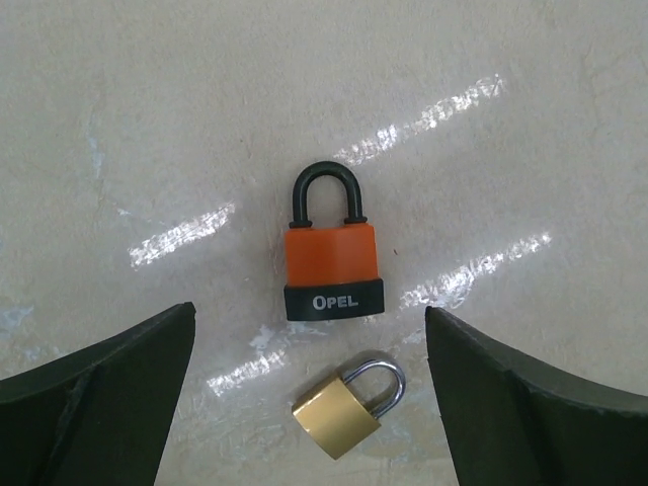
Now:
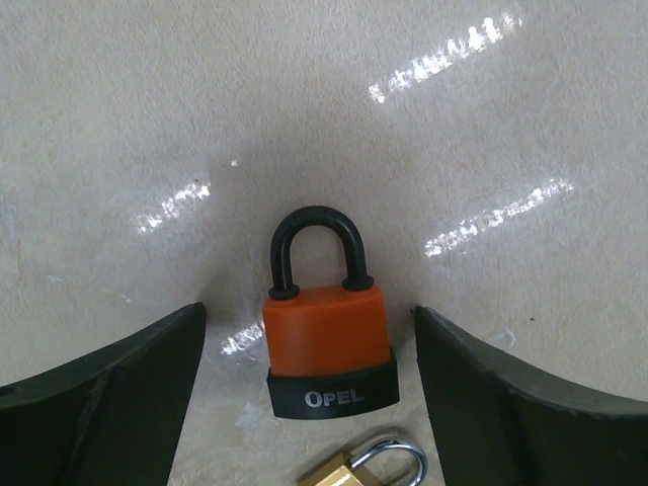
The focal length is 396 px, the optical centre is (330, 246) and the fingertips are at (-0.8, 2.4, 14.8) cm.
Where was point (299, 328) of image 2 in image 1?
[310, 248]
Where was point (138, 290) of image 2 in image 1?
[187, 224]
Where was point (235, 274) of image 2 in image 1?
[263, 215]
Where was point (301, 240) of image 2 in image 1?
[315, 189]
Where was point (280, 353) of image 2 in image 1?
[295, 268]
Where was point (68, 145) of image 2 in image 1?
[151, 110]
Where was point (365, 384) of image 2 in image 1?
[359, 292]
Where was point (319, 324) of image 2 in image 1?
[326, 244]
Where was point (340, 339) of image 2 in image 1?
[341, 256]
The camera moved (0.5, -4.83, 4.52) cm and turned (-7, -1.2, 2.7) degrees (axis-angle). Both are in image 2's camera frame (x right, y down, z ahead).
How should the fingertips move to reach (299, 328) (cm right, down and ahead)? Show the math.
Same point in image 1: (310, 248)
Lens distortion: small
With the camera's turn undone = (310, 248) rotated by (7, 1.2, -2.7) degrees = (317, 200)
Disparity in y = 200 - 328 = -128 px
Pixels from centre = 200 - 246 = -46 px
Depth = (focal length · move down - pixels from centre · move ahead) / disparity = (396 · (-4.83) - (-46) · 4.52) / (-128) = (-1912.68 - (-207.92)) / (-128) = -1704.76 / (-128) = 13.3 cm
Right of the camera = (x - centre x) · depth / focal length = (299 - 330) · 13.3 / 396 = -1.0 cm
Down from the camera = (y - centre y) · depth / focal length = (328 - 246) · 13.3 / 396 = 2.8 cm
From the fingertips = (right, down, depth) - fingertips = (-1.0, 2.8, 13.3) - (-0.8, 2.4, 14.8) = (-0.2, 0.4, -1.5) cm
Between the fingers? yes
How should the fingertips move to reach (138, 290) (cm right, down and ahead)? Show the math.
Same point in image 1: (187, 224)
Lens distortion: small
With the camera's turn undone = (187, 224) rotated by (7, 1.2, -2.7) degrees = (192, 182)
Disparity in y = 182 - 290 = -108 px
Pixels from centre = 182 - 246 = -64 px
Depth = (focal length · move down - pixels from centre · move ahead) / disparity = (396 · (-4.83) - (-64) · 4.52) / (-108) = (-1912.68 - (-289.28)) / (-108) = -1623.4 / (-108) = 15.0 cm
Right of the camera = (x - centre x) · depth / focal length = (138 - 330) · 15.0 / 396 = -7.3 cm
Down from the camera = (y - centre y) · depth / focal length = (290 - 246) · 15.0 / 396 = 1.7 cm
From the fingertips = (right, down, depth) - fingertips = (-7.3, 1.7, 15.0) - (-0.8, 2.4, 14.8) = (-6.5, -0.7, 0.2) cm
Between the fingers? no
